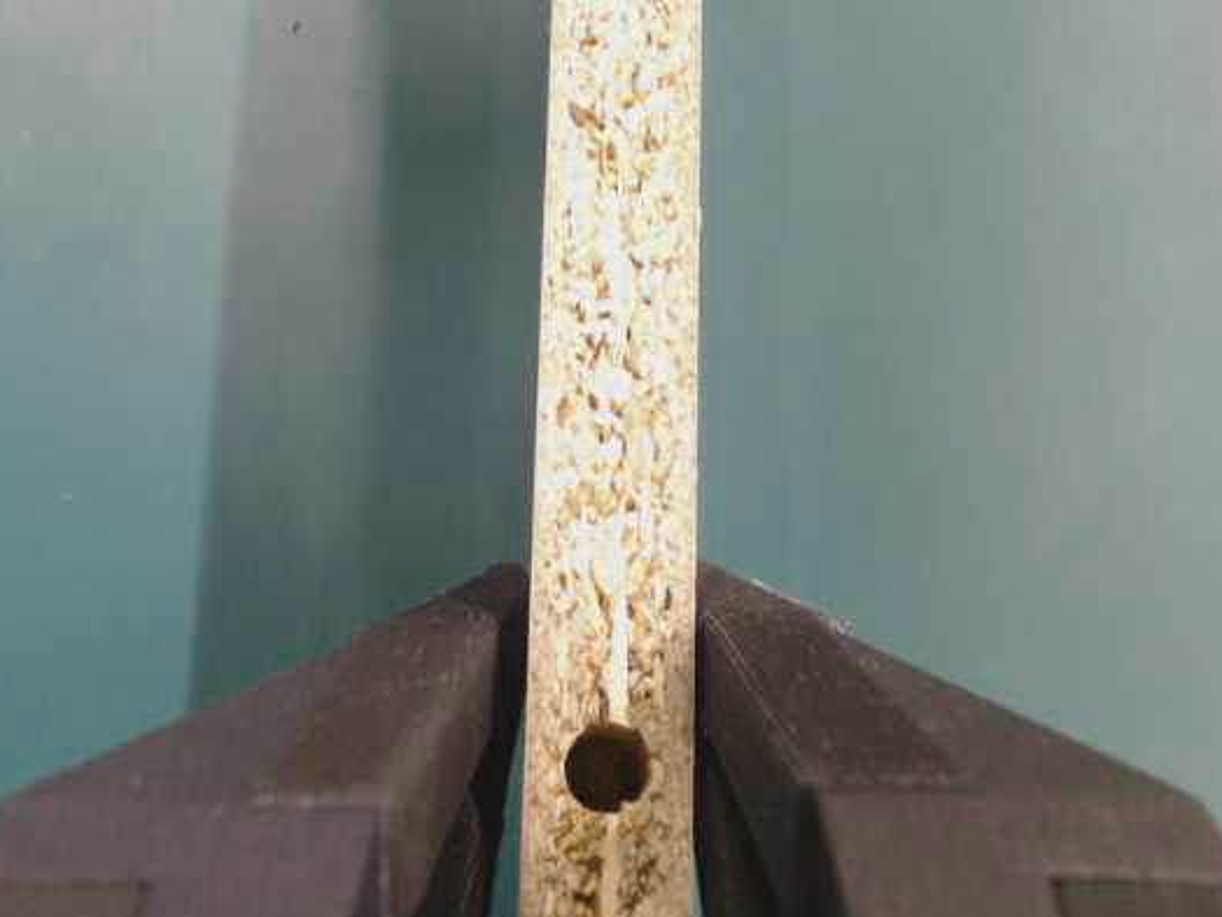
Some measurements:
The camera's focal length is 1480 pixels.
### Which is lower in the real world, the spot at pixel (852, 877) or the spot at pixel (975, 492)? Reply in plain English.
Of the spot at pixel (852, 877) and the spot at pixel (975, 492), the spot at pixel (975, 492) is lower.

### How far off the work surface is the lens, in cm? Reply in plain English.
The camera is 17.7 cm above the work surface.

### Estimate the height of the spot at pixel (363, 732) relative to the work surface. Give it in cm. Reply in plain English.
Measured up from the work surface, the spot at pixel (363, 732) is at 9.7 cm.

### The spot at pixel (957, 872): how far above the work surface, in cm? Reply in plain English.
Relative to the work surface, the height of the spot at pixel (957, 872) is 11.3 cm.

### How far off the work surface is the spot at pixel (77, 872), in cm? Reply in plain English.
Measured up from the work surface, the spot at pixel (77, 872) is at 11.1 cm.

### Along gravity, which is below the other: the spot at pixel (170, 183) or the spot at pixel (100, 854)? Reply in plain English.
The one that's lower is the spot at pixel (170, 183).

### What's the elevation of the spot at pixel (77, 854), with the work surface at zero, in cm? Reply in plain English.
The spot at pixel (77, 854) is 11.0 cm above the work surface.

